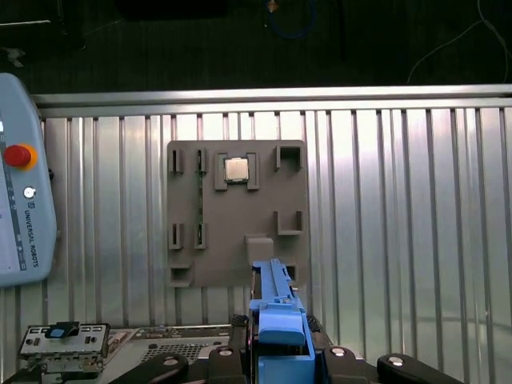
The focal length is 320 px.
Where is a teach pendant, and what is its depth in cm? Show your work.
Position in the image: (24, 208)
Opposite edges: (28, 94), (28, 283)
Size in the image = 283 - 94 = 189 px
Actual size ≈ 26.5 cm
Depth = focal length × actual size / size in the image = 320 × 26.5 / 189 = 44.9 cm
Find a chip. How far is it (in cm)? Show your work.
Position in the image: (236, 170)
Opposite edges: (236, 158), (236, 182)
Size in the image = 182 - 158 = 24 px
Actual size ≈ 3.5 cm
Depth = focal length × actual size / size in the image = 320 × 3.5 / 24 = 46.7 cm
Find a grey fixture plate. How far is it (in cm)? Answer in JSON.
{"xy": [236, 211], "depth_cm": 46.8}
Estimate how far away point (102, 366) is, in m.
0.346
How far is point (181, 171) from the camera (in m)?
0.458
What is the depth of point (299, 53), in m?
1.314
